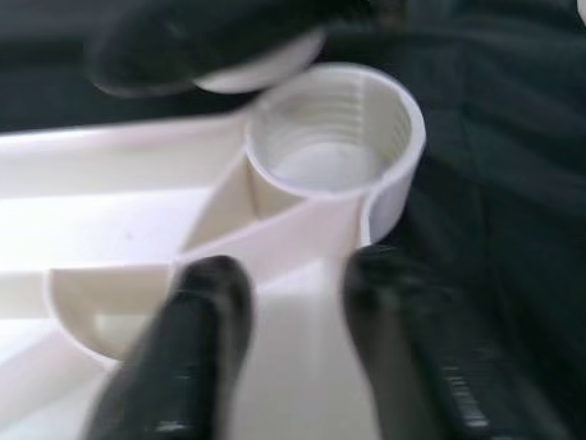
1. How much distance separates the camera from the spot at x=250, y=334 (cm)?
Somewhere near 9.9 cm.
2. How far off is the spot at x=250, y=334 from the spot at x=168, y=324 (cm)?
My estimate is 3.0 cm.
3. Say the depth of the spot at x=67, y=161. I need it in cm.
The camera is 17.5 cm from the spot at x=67, y=161.
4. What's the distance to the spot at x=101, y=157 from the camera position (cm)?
17.4 cm from the camera.
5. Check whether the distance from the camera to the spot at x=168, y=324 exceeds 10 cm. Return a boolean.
False
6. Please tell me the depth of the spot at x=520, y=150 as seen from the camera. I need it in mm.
About 184 mm from the camera.
